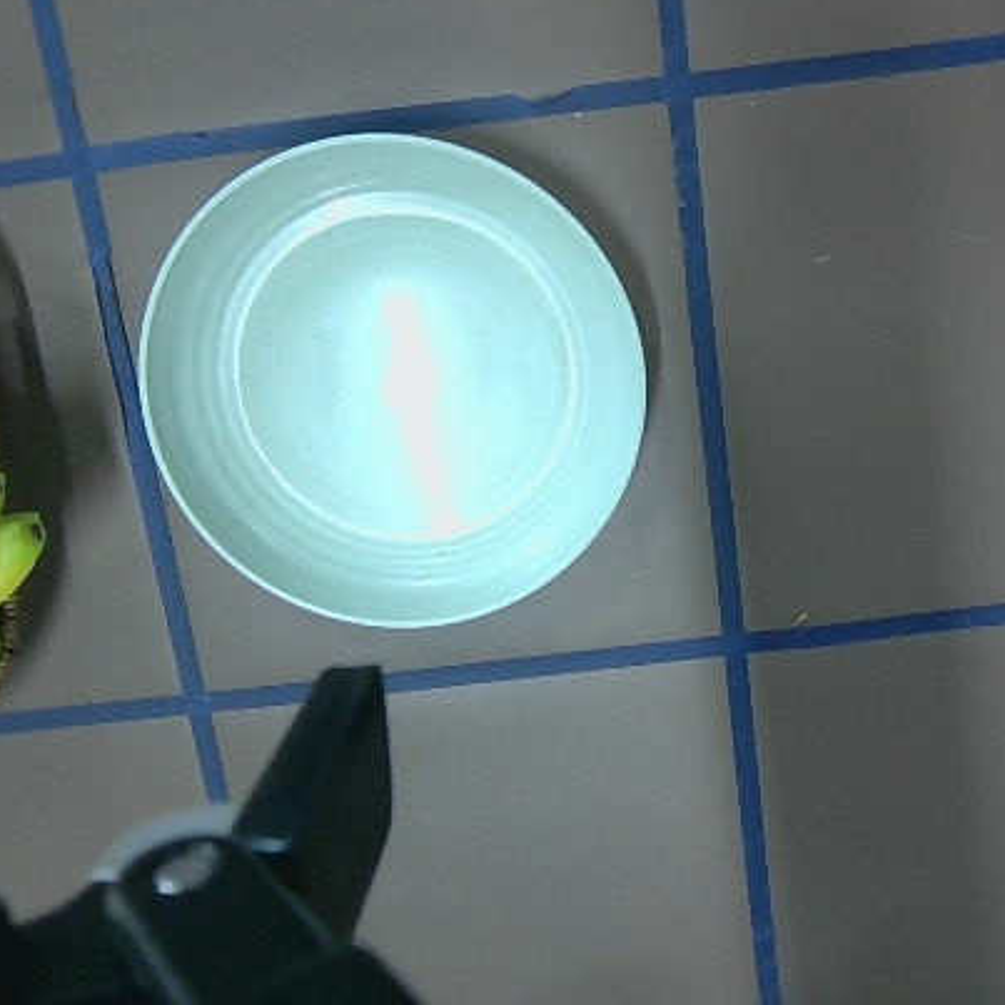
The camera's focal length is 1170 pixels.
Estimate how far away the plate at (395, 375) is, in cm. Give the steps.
True span ≈ 19.7 cm
Edge pixels: (140, 381), (644, 381)
Span in the image = 644 - 140 = 504 px
Distance from the camera = focal length · true span / span in the image = 1170 · 19.7 / 504 = 45.7 cm
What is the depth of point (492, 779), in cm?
52.4
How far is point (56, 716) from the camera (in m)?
0.516
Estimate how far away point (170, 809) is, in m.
0.527
